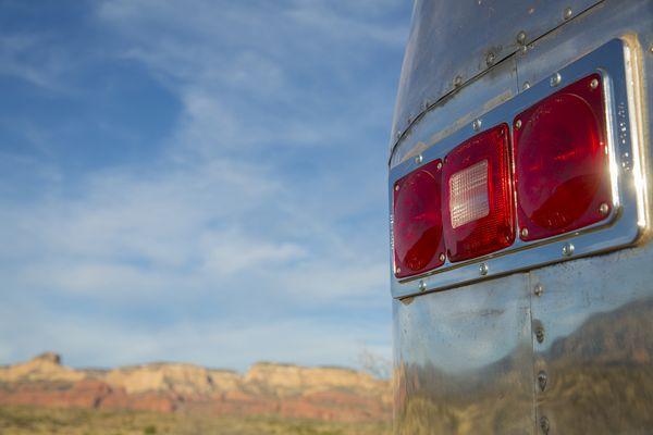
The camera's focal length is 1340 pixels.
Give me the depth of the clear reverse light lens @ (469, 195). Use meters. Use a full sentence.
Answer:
Relative to the camera, the clear reverse light lens @ (469, 195) sits at a depth of 1.32 m.
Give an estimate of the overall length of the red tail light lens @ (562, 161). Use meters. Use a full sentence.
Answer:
In real life, the red tail light lens @ (562, 161) is about 0.14 m long.
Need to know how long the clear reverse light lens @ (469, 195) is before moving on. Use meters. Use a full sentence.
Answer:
The real-world length of the clear reverse light lens @ (469, 195) comes to approximately 0.06 m.
